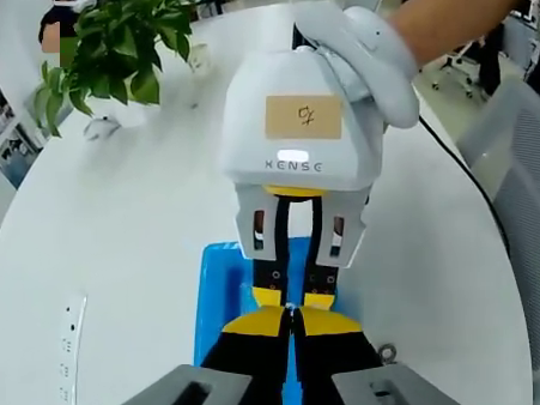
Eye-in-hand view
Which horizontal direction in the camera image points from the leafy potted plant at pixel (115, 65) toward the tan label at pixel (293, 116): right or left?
right

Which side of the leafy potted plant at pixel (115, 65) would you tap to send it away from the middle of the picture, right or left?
right

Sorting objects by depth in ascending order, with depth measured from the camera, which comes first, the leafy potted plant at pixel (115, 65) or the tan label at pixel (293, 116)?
the tan label

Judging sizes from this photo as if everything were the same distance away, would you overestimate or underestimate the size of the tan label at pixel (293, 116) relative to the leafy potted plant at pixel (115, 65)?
overestimate

